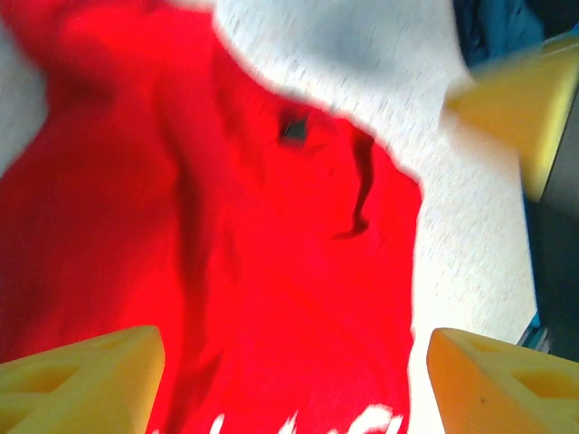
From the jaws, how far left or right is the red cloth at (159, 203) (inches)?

2 in left.

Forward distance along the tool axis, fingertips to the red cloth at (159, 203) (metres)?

0.06 m.

